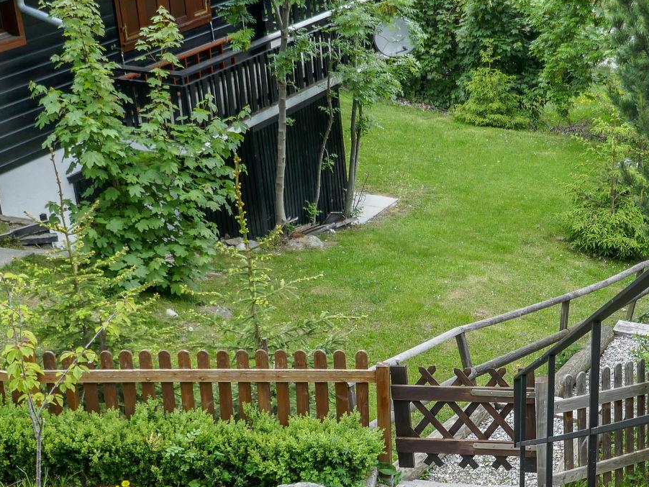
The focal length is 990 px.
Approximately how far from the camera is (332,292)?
14.0m

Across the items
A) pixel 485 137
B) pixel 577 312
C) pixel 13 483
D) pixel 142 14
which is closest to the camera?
pixel 13 483

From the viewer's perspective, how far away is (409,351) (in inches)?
352

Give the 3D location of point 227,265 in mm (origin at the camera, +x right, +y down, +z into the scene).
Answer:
(-1341, 325, 14555)

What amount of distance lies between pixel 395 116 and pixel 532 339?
1163 cm

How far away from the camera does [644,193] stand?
513 inches

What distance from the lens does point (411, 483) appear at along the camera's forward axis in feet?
27.9

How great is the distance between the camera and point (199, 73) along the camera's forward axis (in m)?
15.0

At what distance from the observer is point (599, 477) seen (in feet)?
25.2

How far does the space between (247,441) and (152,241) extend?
5419 millimetres

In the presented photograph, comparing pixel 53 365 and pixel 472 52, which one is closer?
pixel 53 365

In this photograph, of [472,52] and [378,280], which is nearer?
[378,280]

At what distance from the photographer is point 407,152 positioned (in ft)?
68.2

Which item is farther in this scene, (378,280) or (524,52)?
(524,52)

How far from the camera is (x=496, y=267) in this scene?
598 inches

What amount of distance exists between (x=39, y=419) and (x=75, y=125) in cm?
531

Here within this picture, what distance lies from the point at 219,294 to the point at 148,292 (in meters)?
1.50

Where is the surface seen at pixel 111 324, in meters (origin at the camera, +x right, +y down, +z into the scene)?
(-1.59, 0.63, 7.84)

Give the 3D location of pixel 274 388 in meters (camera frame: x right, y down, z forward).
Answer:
(-0.40, 1.19, 8.20)

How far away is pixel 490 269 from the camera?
595 inches

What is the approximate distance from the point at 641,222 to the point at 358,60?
5.33m

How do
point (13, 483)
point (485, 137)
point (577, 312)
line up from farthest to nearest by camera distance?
1. point (485, 137)
2. point (577, 312)
3. point (13, 483)

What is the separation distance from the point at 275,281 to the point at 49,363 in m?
5.99
